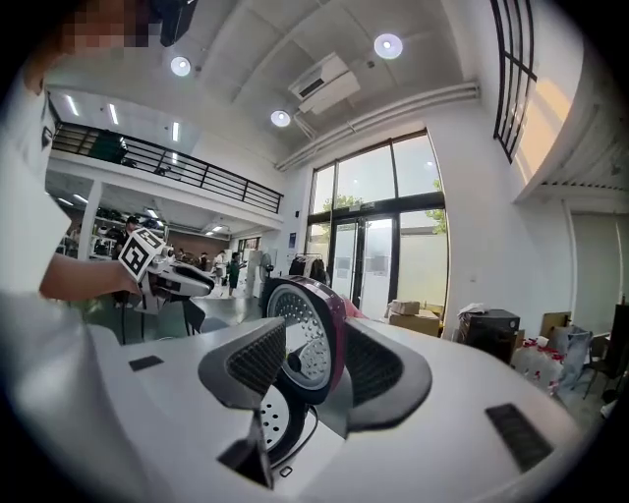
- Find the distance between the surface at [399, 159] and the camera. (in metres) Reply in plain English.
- The surface at [399, 159] sits 2.88 m from the camera.
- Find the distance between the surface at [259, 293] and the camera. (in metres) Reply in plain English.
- The surface at [259, 293] sits 4.45 m from the camera.
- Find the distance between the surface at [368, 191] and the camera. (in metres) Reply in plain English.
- The surface at [368, 191] sits 3.36 m from the camera.
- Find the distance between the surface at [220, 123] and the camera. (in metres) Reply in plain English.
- The surface at [220, 123] sits 3.39 m from the camera.
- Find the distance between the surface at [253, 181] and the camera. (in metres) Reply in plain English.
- The surface at [253, 181] sits 4.41 m from the camera.
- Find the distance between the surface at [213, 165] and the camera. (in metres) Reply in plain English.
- The surface at [213, 165] sits 3.50 m from the camera.
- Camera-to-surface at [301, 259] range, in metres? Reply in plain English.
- In camera coordinates, the surface at [301, 259] has a depth of 3.95 m.
